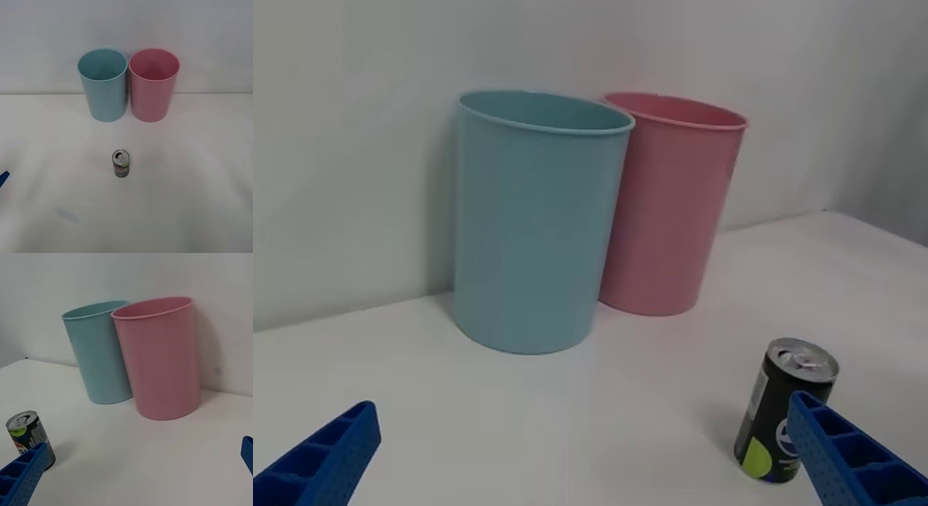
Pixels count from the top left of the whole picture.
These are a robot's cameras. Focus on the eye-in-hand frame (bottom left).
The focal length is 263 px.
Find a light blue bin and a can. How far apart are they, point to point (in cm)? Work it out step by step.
Light blue bin: at (101, 352), depth ≈ 58.3 cm
Can: at (31, 439), depth ≈ 43.3 cm
Gap in the image plane ≈ 18.3 cm
Depth gap = 58.3 − 43.3 = 15.0 cm
Distance = √(gap in the image plane² + depth gap²) = √(18.3² + 15.0²) = 23.7 cm
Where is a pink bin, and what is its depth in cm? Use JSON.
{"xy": [161, 356], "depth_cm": 48.1}
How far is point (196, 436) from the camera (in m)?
0.48
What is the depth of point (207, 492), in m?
0.37
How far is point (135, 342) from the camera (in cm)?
47.8
